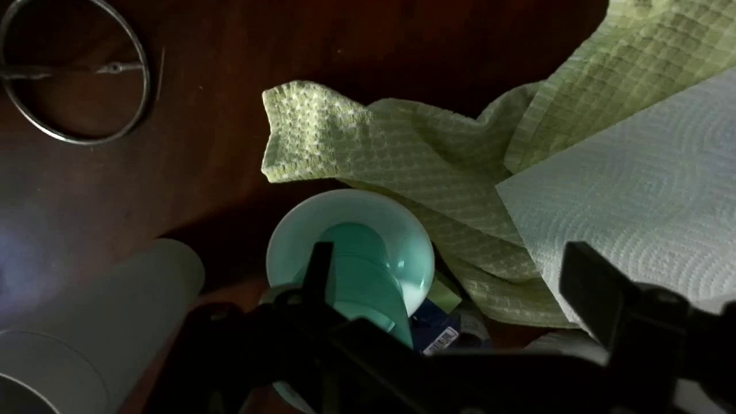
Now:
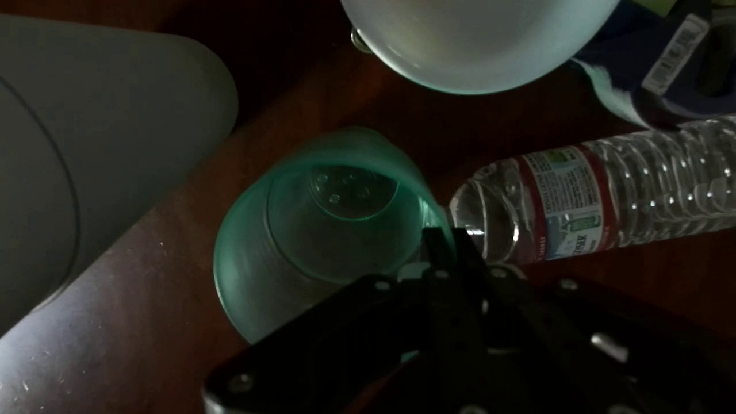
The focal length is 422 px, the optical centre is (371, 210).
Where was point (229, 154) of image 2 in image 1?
[191, 307]
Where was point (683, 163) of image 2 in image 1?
hidden
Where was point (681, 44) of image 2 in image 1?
[444, 338]
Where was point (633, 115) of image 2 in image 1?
hidden
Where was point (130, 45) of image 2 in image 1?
[150, 290]
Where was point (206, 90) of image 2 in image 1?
[185, 293]
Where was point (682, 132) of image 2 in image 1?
hidden
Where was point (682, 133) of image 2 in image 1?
hidden
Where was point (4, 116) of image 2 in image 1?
[98, 388]
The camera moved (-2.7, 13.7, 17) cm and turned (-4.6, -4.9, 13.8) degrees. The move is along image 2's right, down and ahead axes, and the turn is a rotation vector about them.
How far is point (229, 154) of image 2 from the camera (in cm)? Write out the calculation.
Match in image 1: (191, 307)
Lens distortion: small
With the camera's turn undone = (191, 307) rotated by (4.6, 4.9, -13.8) degrees = (257, 304)
Parallax in y = 304 - 154 = 150 px
Pixels from centre = 304 - 210 = 94 px
Depth = (focal length · move down - pixels from centre · move ahead) / parallax = (422 · 13.7 - 94 · 17) / 150 = (5781.4 - 1598) / 150 = 4183.4 / 150 = 27.9 cm
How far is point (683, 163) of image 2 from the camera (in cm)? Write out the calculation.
Match in image 1: hidden, so can't triangulate
Estimated depth ≈ 22.3 cm
